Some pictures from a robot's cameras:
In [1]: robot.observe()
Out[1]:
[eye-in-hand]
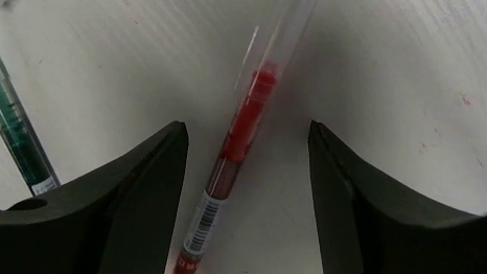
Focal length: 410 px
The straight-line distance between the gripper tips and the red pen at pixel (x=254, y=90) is 1.7 cm.
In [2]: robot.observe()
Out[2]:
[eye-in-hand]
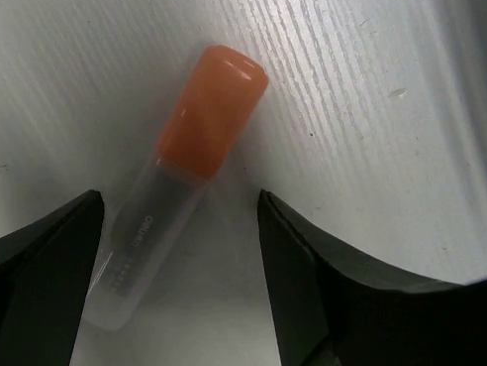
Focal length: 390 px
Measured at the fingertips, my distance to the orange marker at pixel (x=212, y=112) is 4.1 cm.
